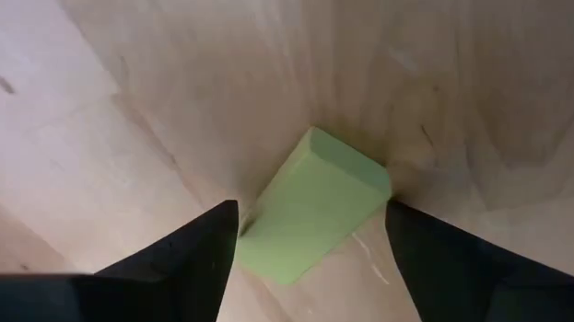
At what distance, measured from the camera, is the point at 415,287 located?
0.283 feet

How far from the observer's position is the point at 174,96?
0.308 feet

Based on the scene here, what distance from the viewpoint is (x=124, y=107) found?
0.322ft

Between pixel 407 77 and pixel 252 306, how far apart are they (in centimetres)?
13.6

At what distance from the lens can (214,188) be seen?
0.113 m

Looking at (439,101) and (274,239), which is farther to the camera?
(274,239)

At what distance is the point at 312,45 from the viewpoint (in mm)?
81

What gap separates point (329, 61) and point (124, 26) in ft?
0.190

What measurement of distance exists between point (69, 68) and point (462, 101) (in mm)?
118

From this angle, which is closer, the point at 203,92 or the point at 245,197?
the point at 203,92

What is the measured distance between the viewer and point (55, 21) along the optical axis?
0.279ft

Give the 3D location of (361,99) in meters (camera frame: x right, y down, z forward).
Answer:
(0.022, -0.018, 0.087)

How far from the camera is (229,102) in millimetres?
93

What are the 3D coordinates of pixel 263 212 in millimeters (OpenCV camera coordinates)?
(-8, 18, 101)

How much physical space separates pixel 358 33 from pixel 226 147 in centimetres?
5.5

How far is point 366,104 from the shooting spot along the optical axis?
0.088 m

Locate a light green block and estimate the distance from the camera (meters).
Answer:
[314, 204], 0.096 meters
